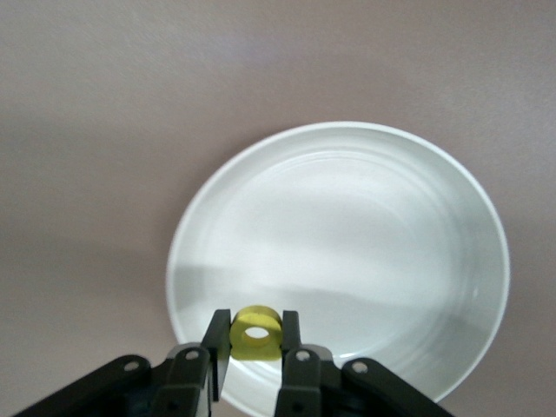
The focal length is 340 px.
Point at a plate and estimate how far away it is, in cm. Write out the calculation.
Position in the image: (352, 225)
Endpoints: (186, 212), (508, 285)
Apparent span = sqrt((508 - 186)^2 + (285 - 212)^2) = 330 px
True span: about 18.9 cm
Distance from the camera = focal length * true span / apparent span = 340 * 18.9 / 330 = 19.5 cm
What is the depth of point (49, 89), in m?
0.194
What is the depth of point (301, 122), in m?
0.197
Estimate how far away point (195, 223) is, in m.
0.194
